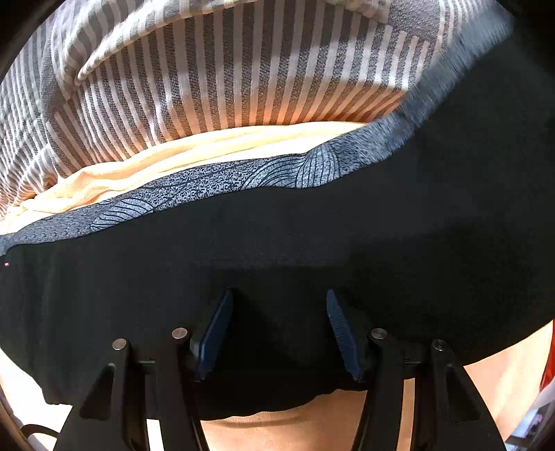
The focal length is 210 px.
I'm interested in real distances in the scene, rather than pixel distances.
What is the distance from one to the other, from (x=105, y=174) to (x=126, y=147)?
50 mm

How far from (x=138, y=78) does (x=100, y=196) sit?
0.492 feet

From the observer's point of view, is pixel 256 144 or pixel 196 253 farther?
pixel 256 144

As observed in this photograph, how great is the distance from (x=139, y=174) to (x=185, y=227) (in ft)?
0.393

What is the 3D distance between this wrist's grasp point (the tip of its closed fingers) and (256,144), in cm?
14.1

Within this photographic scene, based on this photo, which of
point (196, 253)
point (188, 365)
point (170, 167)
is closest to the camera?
point (188, 365)

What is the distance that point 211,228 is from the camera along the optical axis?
14.0cm

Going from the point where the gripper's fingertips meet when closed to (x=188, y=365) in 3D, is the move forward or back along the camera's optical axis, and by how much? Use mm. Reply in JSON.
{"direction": "back", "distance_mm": 72}

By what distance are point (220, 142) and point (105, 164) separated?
0.159 m

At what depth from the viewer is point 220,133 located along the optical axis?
195 mm

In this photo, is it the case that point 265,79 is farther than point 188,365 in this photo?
Yes

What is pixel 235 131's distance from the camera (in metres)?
0.197

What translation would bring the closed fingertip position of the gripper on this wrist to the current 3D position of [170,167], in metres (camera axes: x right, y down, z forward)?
(-0.110, -0.103, 0.060)

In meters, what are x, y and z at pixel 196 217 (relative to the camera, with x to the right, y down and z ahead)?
(-0.059, -0.012, 0.144)

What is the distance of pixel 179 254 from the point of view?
132mm

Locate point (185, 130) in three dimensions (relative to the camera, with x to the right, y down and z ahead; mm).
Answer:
(-96, -105, 185)

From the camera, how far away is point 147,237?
0.139 meters

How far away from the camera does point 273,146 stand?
0.639ft

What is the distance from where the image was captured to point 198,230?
0.458ft

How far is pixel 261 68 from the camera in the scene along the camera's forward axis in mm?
142

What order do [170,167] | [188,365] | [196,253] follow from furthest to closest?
[170,167], [196,253], [188,365]

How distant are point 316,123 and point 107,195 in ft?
0.841

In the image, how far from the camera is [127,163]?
0.635 feet

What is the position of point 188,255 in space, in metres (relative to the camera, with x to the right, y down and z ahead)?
(-0.060, 0.014, 0.132)
